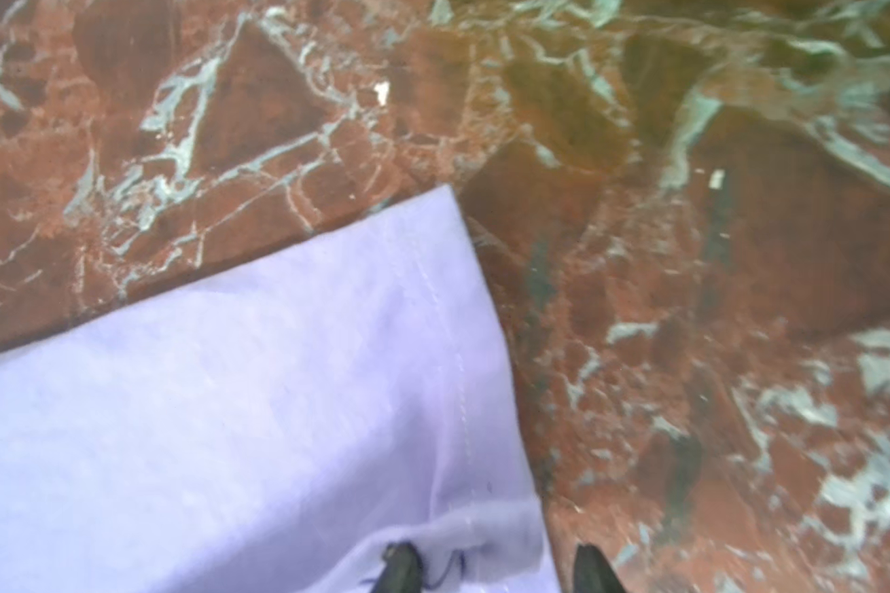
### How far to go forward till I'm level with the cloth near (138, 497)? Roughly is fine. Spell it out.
Three centimetres.

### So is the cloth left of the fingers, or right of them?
Left.

